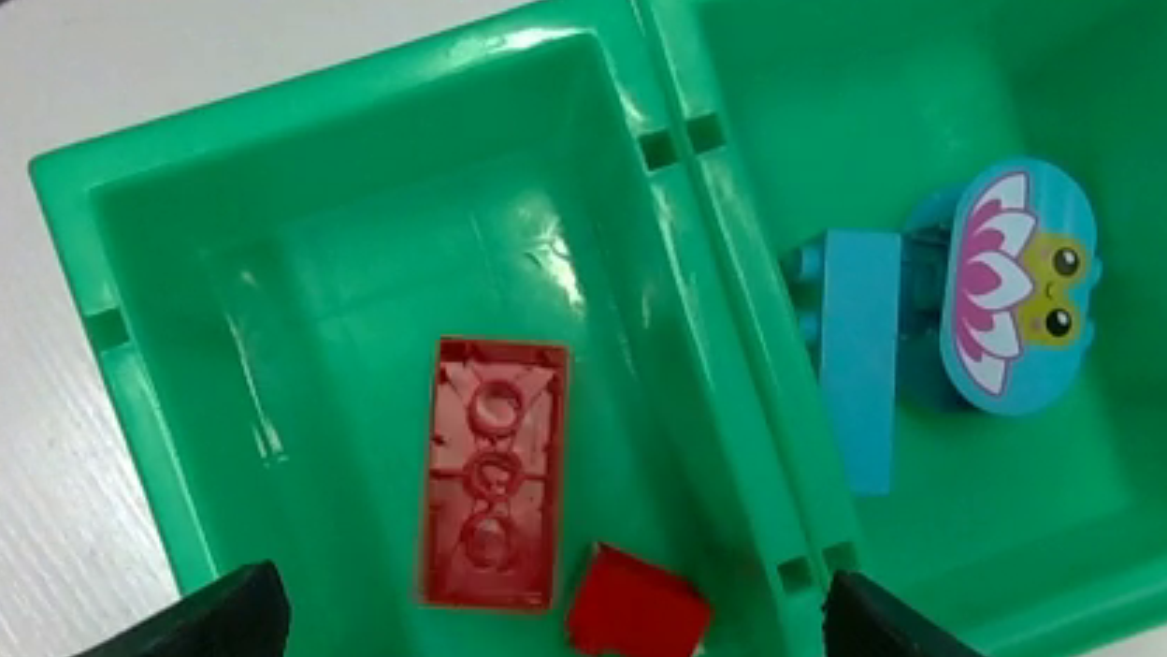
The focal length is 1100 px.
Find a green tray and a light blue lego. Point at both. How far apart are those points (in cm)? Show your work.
Green tray: pixel (276, 248), depth: about 28.0 cm
Light blue lego: pixel (842, 276), depth: about 26.3 cm
Difference in the image plane: about 14.1 cm
Depth difference = 28.0 - 26.3 = 1.7 cm
Distance = sqrt(difference in the image plane^2 + depth difference^2) = sqrt(14.1^2 + 1.7^2) = 14.2 cm
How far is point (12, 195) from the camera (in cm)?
28.0
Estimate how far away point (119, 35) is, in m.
0.28
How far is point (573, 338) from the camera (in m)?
0.29
